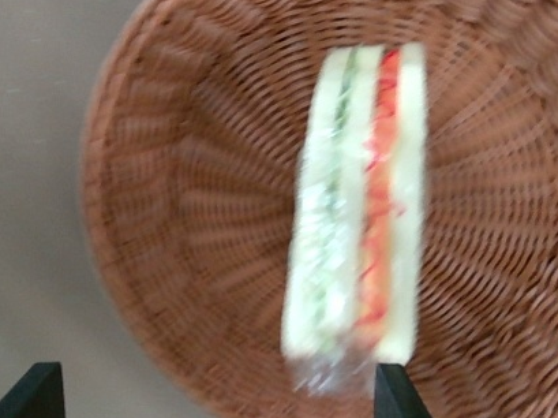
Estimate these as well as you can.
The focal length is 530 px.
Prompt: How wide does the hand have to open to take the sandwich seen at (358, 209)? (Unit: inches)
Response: around 2.1 in

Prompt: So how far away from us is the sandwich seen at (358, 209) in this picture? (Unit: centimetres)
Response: around 21.5 cm

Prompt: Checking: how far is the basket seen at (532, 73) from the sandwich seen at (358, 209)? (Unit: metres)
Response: around 0.124 m

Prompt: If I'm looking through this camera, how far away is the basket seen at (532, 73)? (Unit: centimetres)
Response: around 25.9 cm

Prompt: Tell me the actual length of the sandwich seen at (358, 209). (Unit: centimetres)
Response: around 15.4 cm

